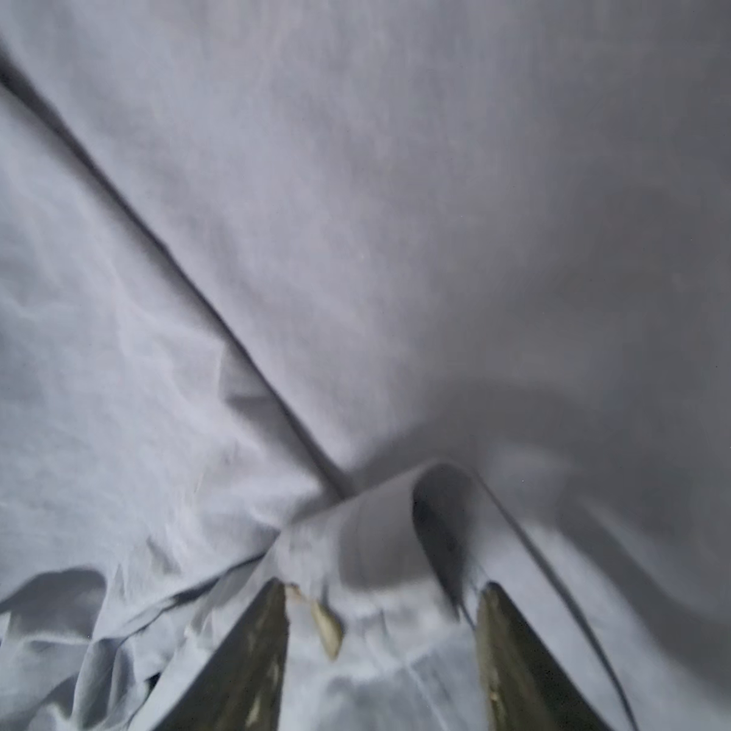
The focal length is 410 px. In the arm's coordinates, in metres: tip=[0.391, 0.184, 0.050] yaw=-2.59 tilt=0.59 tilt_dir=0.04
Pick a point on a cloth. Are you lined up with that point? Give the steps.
Cloth: pixel (235, 257)
Going straight down, the gripper lands at: (441, 523)
Error right in the image ~ -0.072 m
Error up in the image ~ 0.074 m
Image right, in the arm's axes = (cos(yaw), sin(yaw)) = (cos(-2.59), sin(-2.59)) = (-0.852, -0.524)
Image up, in the arm's axes = (-sin(yaw), cos(yaw)) = (0.524, -0.852)
Move = error right * image right + error up * image up = -0.072 * (-0.852, -0.524) + 0.074 * (0.524, -0.852) = (0.100, -0.025) m
Target = tip + move = (0.391, 0.184) + (0.100, -0.025) = (0.491, 0.159) m
Distance to move = sqrt(0.100**2 + (-0.025)**2) = 0.103 m
Lined up (within 0.02 m)? 0.103 >= 0.02, so no
